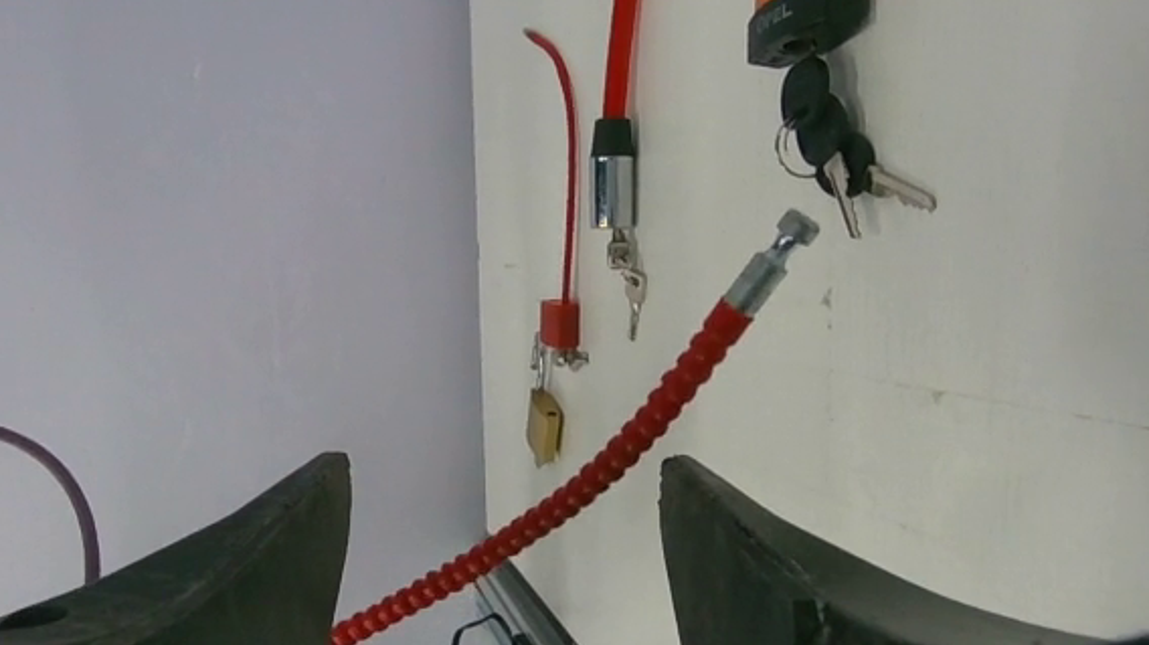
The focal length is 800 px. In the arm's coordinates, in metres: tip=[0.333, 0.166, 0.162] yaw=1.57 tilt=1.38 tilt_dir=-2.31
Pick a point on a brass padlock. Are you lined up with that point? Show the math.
Brass padlock: at (545, 411)
Where the gripper would land, going straight down: (1130, 422)
Gap right in the image ≈ -0.415 m
Gap up in the image ≈ -0.076 m
Image right, in the arm's axes = (cos(yaw), sin(yaw)) = (cos(1.57), sin(1.57)) = (0.001, 1.000)
Image up, in the arm's axes = (-sin(yaw), cos(yaw)) = (-1.000, 0.001)
Move = gap right × image right + gap up × image up = -0.415 × (0.001, 1.000) + (-0.076) × (-1.000, 0.001) = (0.076, -0.415) m
Target = tip + move = (0.333, 0.166) + (0.076, -0.415) = (0.409, -0.249) m
Length of the move = √(0.076² + (-0.415)²) = 0.422 m
Lined up (within 0.02 m)? 0.422 ≥ 0.02, so no
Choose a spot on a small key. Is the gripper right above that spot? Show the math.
Small key: at (634, 280)
Where the gripper would land, going straight down: (1130, 422)
Gap right in the image ≈ -0.279 m
Gap up in the image ≈ 0.025 m
Image right, in the arm's axes = (cos(yaw), sin(yaw)) = (cos(1.57), sin(1.57)) = (0.001, 1.000)
Image up, in the arm's axes = (-sin(yaw), cos(yaw)) = (-1.000, 0.001)
Move = gap right × image right + gap up × image up = -0.279 × (0.001, 1.000) + 0.025 × (-1.000, 0.001) = (-0.025, -0.279) m
Target = tip + move = (0.333, 0.166) + (-0.025, -0.279) = (0.308, -0.113) m
Length of the move = √((-0.025)² + (-0.279)²) = 0.280 m
Lined up (within 0.02 m)? 0.280 ≥ 0.02, so no
